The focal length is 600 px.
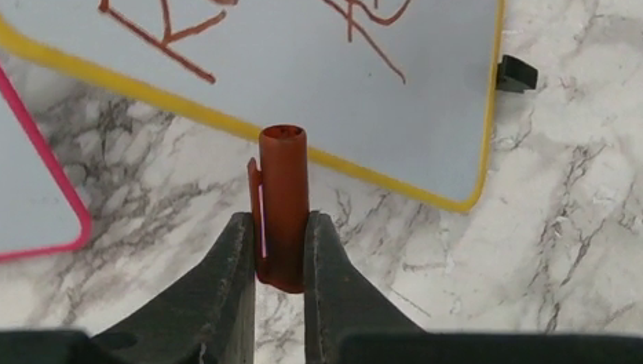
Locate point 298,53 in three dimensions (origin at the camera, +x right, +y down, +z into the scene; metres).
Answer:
(-0.010, -0.056, 0.255)

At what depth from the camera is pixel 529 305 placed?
355 mm

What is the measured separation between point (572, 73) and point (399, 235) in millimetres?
150

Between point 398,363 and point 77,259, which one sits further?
point 77,259

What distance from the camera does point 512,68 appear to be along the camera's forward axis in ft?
1.139

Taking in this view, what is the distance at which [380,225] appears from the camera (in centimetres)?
38.0

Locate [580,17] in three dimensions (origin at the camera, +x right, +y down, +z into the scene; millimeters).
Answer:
(168, -107, 384)

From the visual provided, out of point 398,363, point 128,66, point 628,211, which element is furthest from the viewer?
point 628,211

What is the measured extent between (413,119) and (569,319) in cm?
15.3

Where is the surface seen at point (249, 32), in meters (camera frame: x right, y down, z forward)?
(-0.029, -0.060, 0.238)

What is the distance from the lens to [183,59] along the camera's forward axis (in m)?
0.218

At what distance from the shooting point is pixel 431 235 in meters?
0.373

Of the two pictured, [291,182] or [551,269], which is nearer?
[291,182]

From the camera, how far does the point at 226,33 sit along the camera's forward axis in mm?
231

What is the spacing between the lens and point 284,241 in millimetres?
141

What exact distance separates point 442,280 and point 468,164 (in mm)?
76

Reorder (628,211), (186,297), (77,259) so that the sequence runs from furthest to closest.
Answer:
1. (77,259)
2. (628,211)
3. (186,297)

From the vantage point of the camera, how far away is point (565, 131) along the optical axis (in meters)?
0.371

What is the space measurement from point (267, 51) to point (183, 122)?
0.190 m

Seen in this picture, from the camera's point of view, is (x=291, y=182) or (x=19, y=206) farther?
(x=19, y=206)

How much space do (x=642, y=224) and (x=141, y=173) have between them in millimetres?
323

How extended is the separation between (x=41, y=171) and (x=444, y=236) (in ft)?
0.798

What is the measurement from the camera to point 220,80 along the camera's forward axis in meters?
0.229
